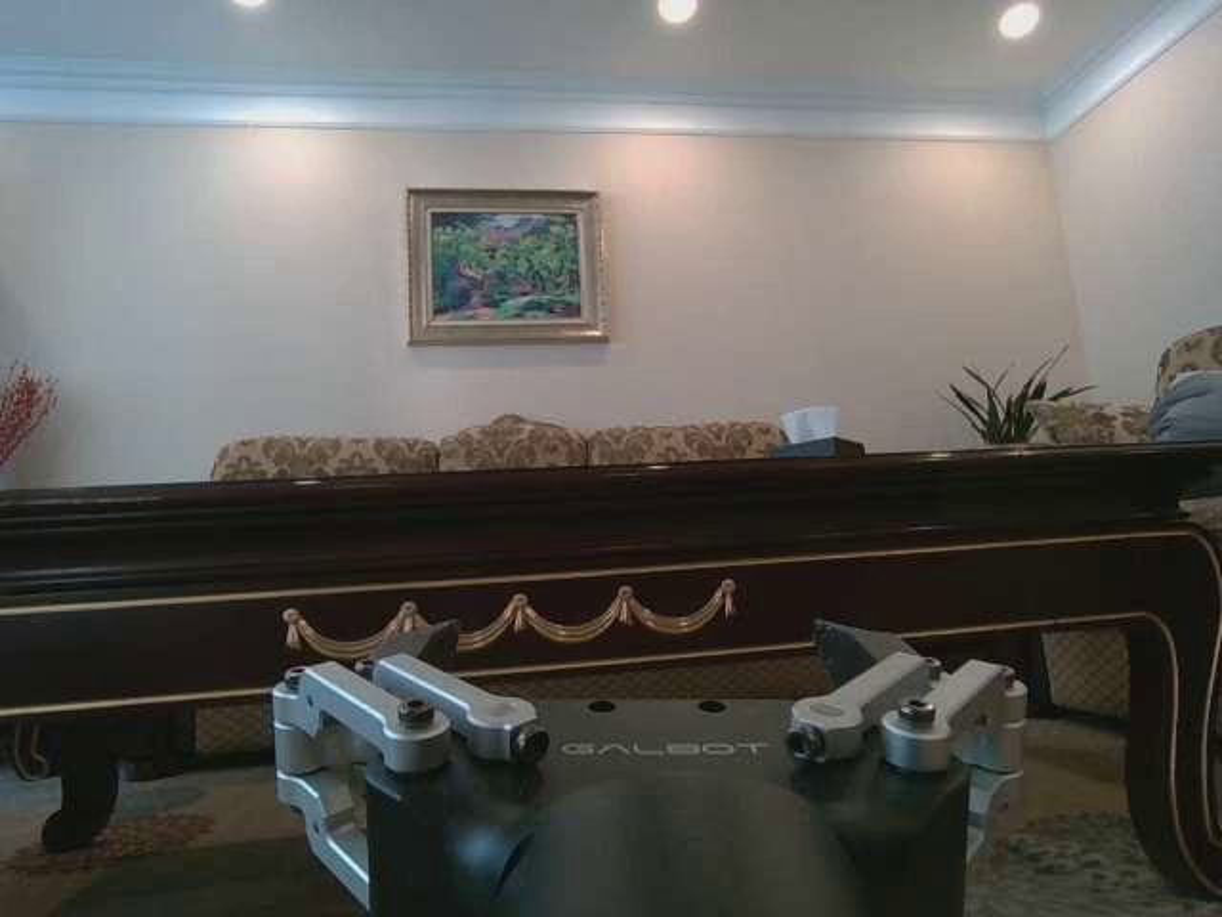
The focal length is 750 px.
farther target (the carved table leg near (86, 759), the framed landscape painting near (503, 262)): The framed landscape painting.
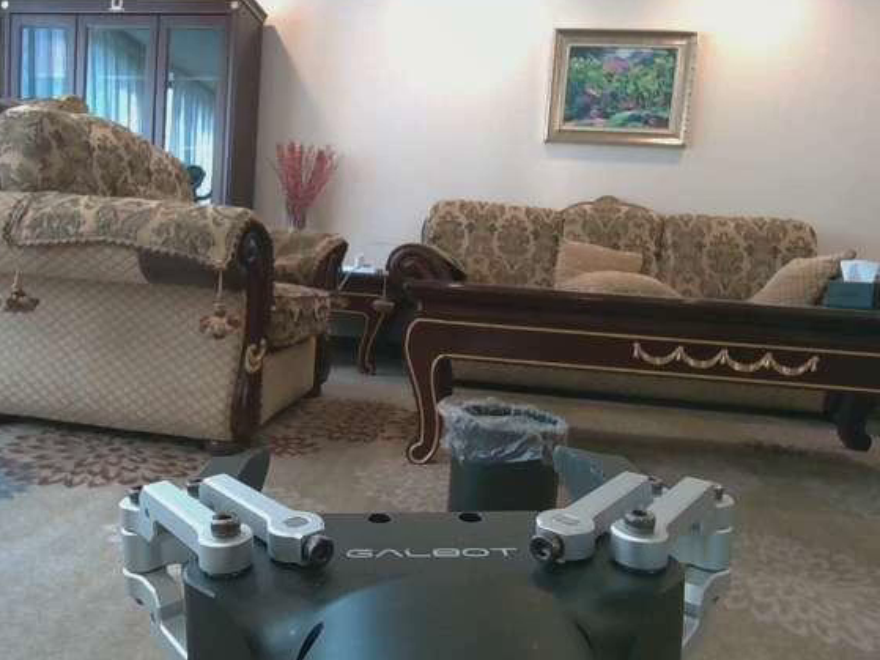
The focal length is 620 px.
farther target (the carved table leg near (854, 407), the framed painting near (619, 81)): The framed painting.
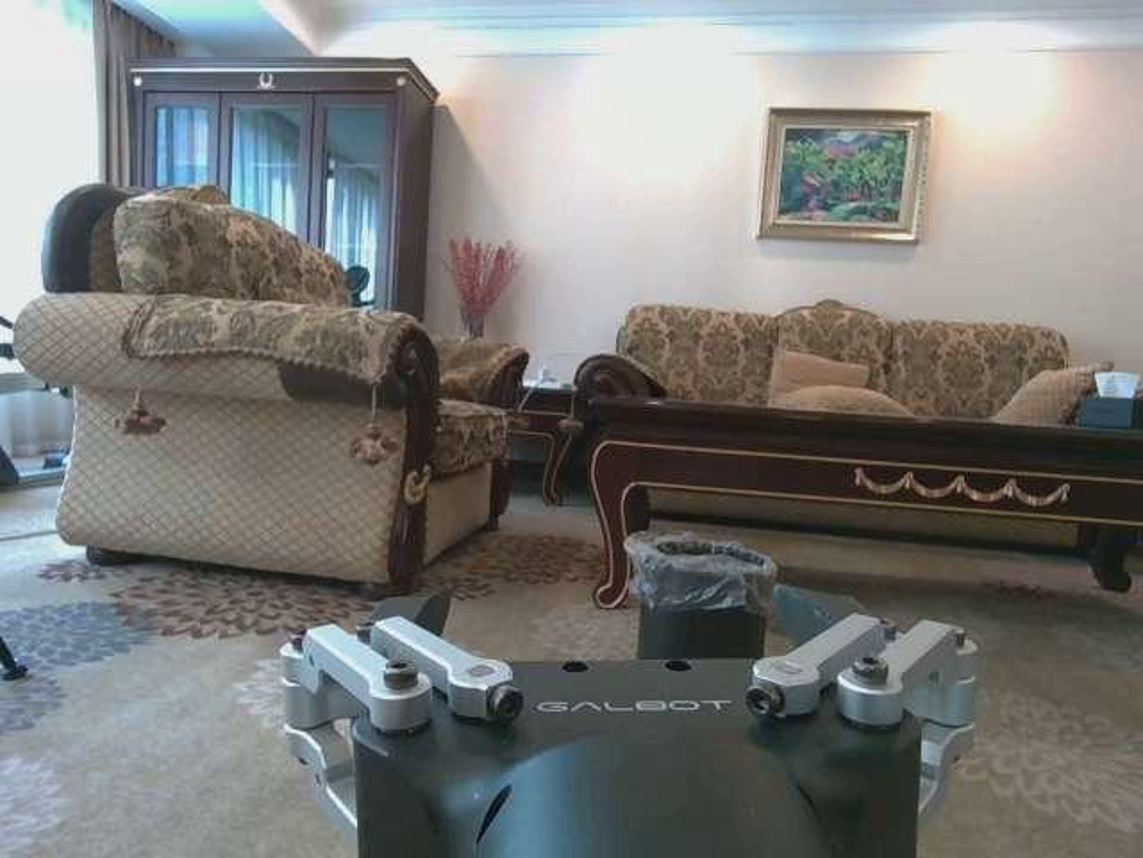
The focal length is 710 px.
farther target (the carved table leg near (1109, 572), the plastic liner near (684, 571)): The carved table leg.
